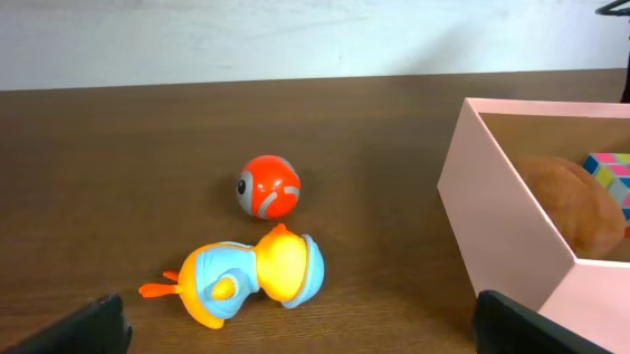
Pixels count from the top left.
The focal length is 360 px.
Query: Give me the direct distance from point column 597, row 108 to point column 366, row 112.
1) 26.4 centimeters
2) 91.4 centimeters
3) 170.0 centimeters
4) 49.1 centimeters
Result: 1
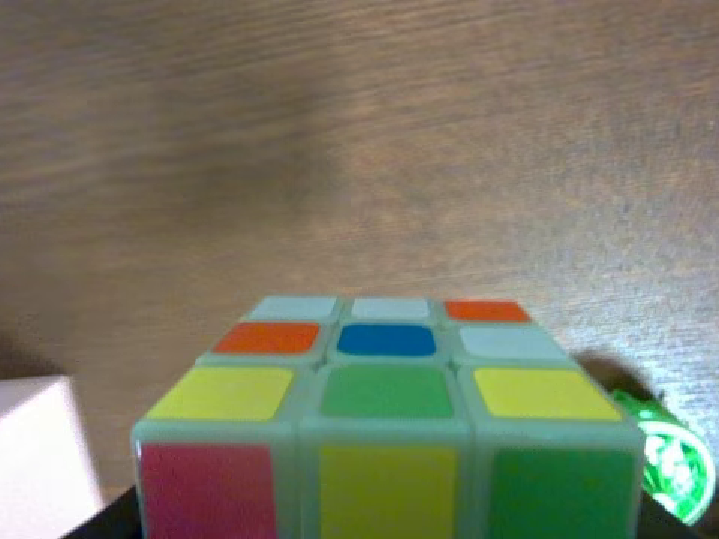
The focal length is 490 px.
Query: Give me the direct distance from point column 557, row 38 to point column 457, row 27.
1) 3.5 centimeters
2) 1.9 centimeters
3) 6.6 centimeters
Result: 1
